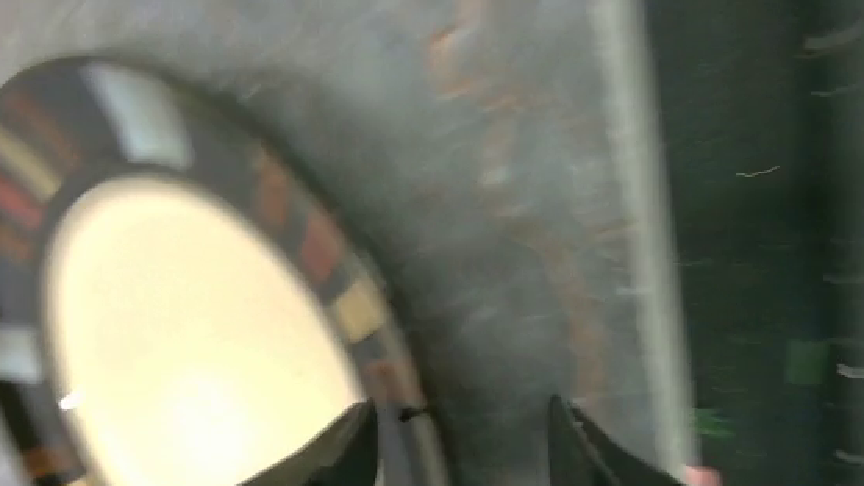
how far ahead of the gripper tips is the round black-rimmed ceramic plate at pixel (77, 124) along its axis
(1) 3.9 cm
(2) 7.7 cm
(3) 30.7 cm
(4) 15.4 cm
2

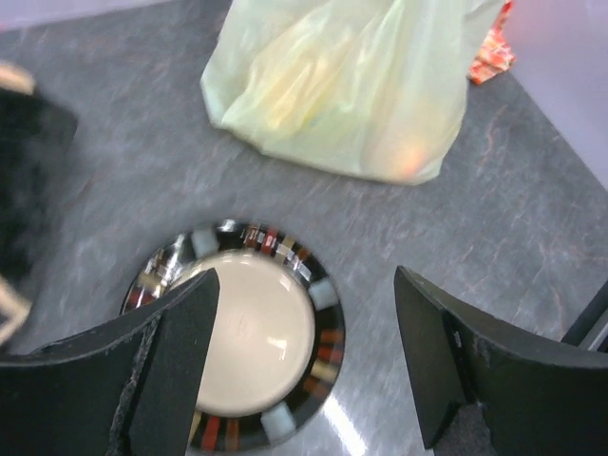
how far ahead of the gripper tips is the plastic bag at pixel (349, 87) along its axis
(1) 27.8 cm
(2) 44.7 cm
1

